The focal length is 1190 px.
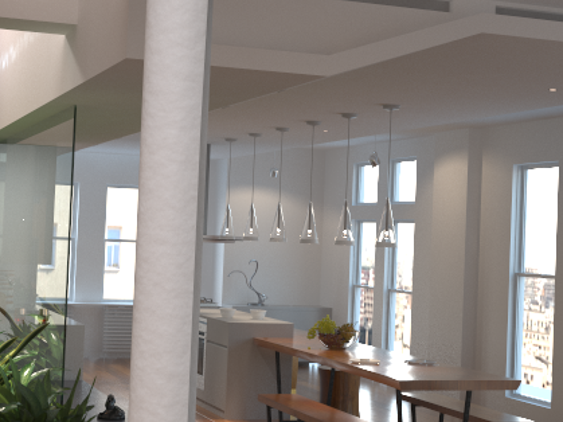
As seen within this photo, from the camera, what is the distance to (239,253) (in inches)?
583

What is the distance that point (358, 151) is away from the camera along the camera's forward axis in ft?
46.8

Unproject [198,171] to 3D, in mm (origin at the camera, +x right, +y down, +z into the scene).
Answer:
(-130, -62, 1860)

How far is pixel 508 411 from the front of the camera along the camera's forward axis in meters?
10.9

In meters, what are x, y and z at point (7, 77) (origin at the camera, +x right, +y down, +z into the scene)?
(-1.91, -0.93, 8.28)

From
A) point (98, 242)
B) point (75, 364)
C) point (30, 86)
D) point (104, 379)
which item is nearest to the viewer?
point (30, 86)

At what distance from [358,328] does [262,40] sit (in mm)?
9417

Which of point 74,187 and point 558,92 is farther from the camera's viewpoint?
point 74,187

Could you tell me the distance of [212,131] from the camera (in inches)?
430

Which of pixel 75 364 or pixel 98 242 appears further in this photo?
pixel 98 242

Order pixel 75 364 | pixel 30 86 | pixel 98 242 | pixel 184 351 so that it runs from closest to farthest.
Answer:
1. pixel 184 351
2. pixel 30 86
3. pixel 75 364
4. pixel 98 242

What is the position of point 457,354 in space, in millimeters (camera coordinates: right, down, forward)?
(1697, 1380, 11537)

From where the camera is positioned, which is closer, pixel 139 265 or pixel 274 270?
pixel 139 265

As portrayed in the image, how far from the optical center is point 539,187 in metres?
10.8

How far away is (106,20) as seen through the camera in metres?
5.16

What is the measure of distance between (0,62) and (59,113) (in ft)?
6.10

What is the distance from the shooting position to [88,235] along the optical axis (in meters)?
14.7

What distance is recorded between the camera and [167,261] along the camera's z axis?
184cm

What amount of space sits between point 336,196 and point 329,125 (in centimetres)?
491

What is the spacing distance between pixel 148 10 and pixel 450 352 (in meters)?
10.1

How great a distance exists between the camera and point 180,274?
1.84 meters

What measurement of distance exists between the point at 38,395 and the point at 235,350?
4439 mm

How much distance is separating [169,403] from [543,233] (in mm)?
9182
